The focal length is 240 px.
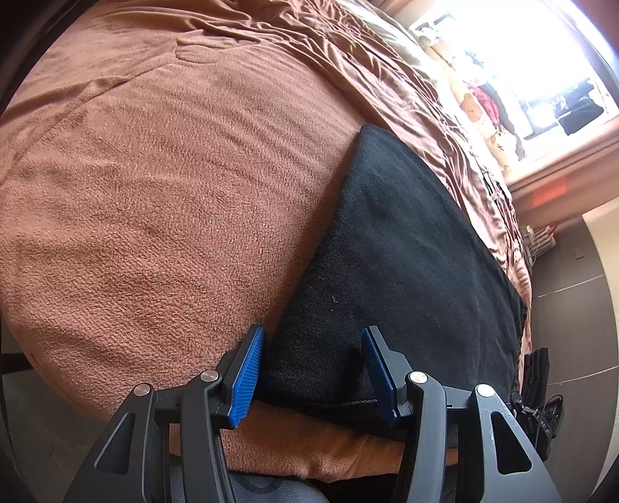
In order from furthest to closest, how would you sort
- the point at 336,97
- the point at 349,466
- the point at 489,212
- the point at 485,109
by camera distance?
the point at 485,109
the point at 489,212
the point at 336,97
the point at 349,466

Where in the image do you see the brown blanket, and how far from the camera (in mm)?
(155, 194), 105 mm

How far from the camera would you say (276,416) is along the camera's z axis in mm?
108

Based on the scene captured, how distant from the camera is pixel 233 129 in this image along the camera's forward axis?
0.152 meters

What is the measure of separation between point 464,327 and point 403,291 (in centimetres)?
10.8

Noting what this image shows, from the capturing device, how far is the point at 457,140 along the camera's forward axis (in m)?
0.569

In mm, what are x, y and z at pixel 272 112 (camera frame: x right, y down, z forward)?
(-35, -141, 181)

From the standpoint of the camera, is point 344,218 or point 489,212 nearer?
point 344,218

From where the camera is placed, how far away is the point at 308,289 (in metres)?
0.128

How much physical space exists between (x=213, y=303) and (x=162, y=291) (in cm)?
2.6

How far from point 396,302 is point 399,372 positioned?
8.8cm

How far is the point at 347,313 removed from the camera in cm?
13.5

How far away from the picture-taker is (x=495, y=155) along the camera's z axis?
1.158 metres

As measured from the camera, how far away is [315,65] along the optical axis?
0.841ft

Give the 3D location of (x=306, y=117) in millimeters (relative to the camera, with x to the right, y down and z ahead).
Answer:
(-4, -150, 203)

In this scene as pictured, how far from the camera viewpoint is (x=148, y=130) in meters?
0.111

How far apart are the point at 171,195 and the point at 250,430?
13.3 centimetres

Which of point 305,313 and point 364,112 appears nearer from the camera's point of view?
point 305,313
